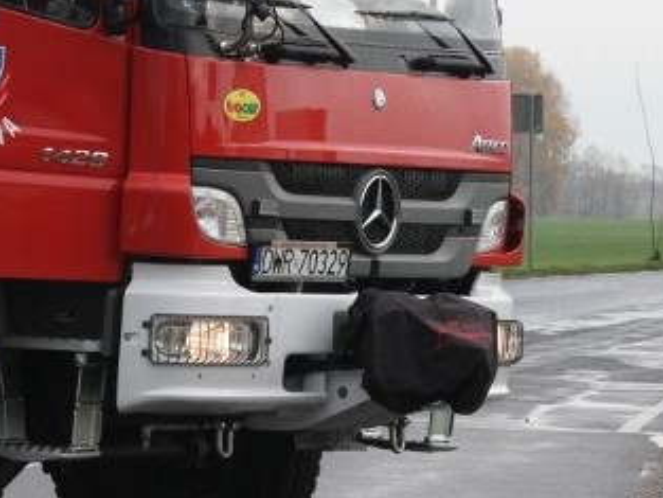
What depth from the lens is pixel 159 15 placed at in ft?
29.0

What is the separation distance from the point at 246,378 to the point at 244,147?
2.48 ft

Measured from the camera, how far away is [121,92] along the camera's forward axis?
29.1 feet

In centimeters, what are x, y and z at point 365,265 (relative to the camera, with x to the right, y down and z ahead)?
(12, 6, 932)

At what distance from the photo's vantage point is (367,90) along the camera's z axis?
9.29m

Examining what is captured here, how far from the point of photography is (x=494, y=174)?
389 inches

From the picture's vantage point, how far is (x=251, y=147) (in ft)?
29.2

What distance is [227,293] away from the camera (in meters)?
8.80

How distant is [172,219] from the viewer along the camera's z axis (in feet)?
28.9

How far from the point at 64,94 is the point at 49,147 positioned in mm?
181

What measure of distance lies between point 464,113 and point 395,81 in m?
0.40

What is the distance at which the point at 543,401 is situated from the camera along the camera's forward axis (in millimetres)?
20022

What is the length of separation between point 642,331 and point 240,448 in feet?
63.1

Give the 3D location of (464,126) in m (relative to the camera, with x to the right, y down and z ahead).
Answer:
(0.48, -0.44, 9.68)

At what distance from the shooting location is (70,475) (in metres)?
10.6

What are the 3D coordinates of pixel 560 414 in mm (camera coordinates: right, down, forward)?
(1614, 1167, 19097)

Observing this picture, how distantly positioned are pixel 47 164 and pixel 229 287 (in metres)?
0.72

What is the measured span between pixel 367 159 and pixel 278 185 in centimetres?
39
